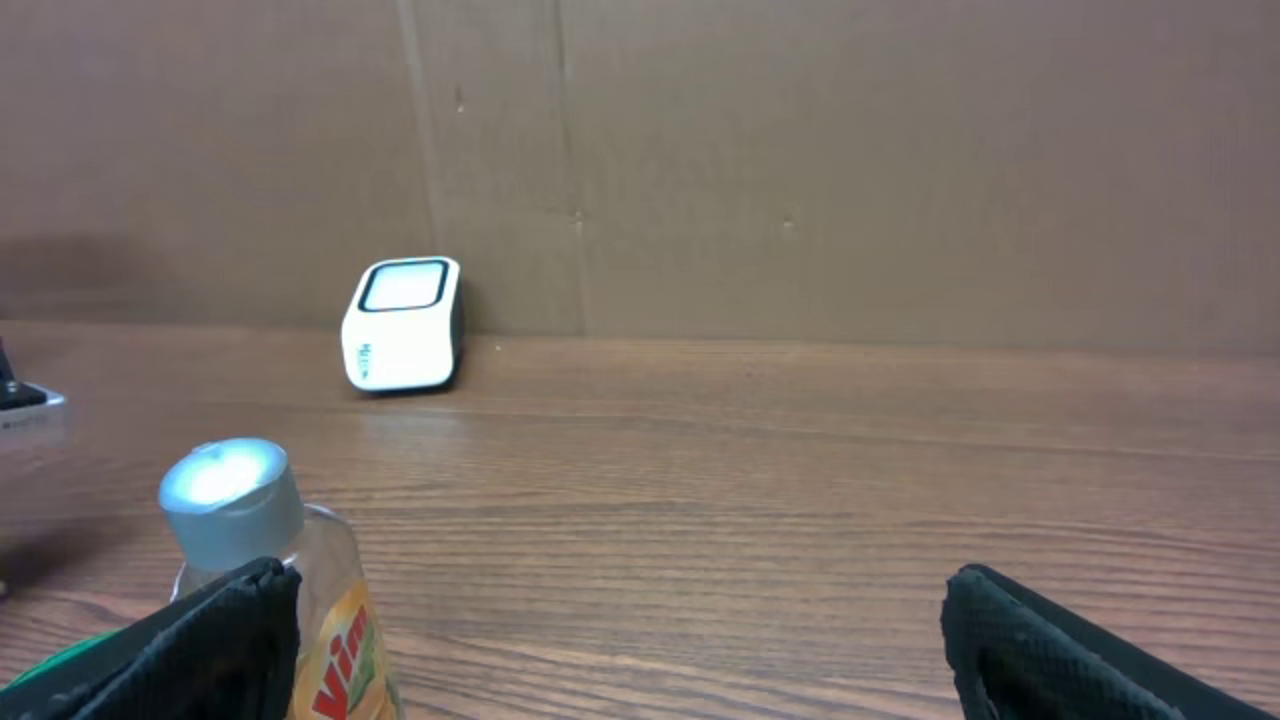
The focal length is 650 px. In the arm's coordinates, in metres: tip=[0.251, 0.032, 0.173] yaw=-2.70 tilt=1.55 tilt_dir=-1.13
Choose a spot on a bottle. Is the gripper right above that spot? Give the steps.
Bottle: pixel (237, 513)
Where the gripper would land: below the image
Error right in the image ≈ -0.104 m
Error up in the image ≈ 0.061 m
Image right, in the arm's axes = (cos(yaw), sin(yaw)) = (cos(-2.70), sin(-2.70)) = (-0.904, -0.427)
Image up, in the arm's axes = (-sin(yaw), cos(yaw)) = (0.427, -0.904)
Move = error right × image right + error up × image up = -0.104 × (-0.904, -0.427) + 0.061 × (0.427, -0.904) = (0.120, -0.011) m
Goal = tip + move = (0.251, 0.032) + (0.120, -0.011) = (0.371, 0.021) m
Length of the move = √(0.120² + (-0.011)²) = 0.121 m
Lined up (within 0.02 m)? 0.121 ≥ 0.02, so no
